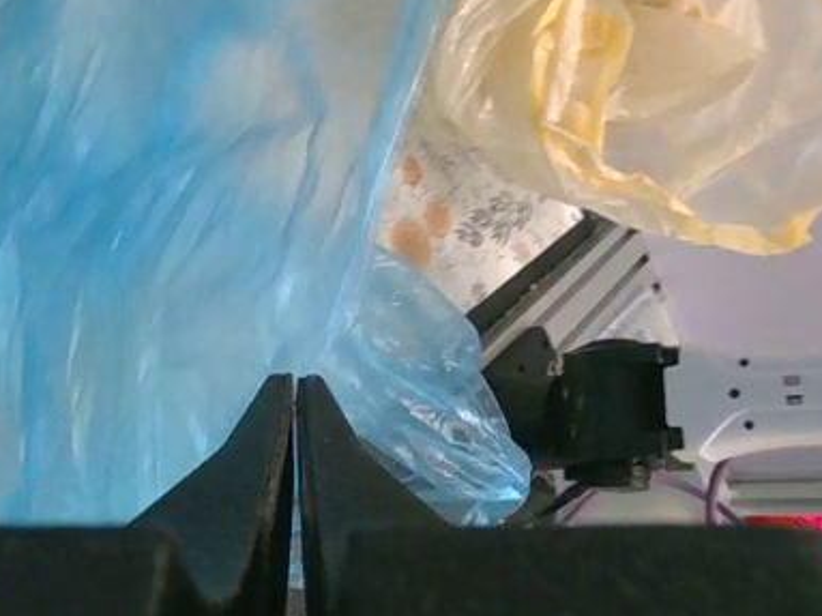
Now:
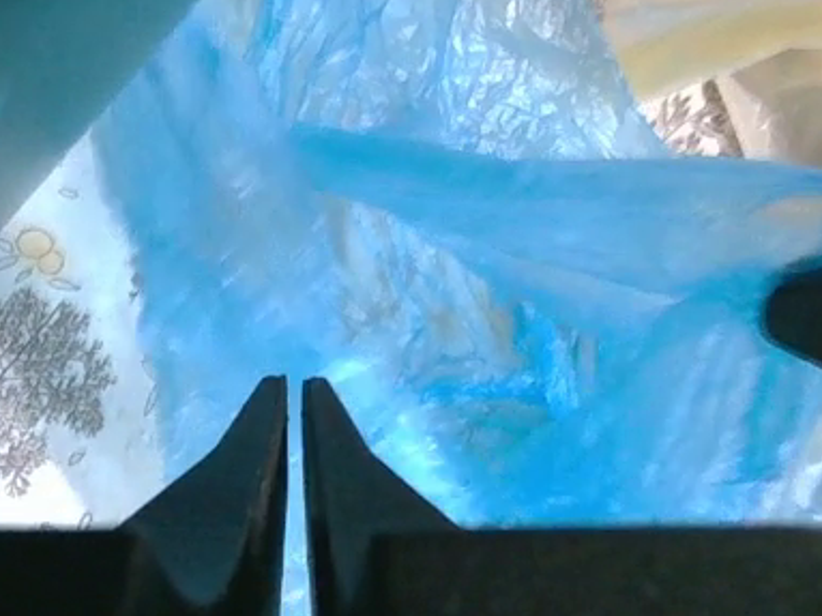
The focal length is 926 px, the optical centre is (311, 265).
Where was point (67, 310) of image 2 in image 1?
out of view
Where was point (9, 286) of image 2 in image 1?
out of view
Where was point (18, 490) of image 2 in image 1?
out of view
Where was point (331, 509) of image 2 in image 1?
on the gripper
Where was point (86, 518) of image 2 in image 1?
out of view
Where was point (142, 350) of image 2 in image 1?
out of view
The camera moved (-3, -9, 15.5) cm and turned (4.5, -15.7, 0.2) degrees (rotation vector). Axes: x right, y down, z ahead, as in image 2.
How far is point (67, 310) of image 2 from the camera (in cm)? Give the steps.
Same point in image 1: out of view, so can't triangulate
Depth by eye ≈ 28.8 cm
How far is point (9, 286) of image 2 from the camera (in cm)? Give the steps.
Same point in image 1: out of view, so can't triangulate
Depth by eye ≈ 28.1 cm
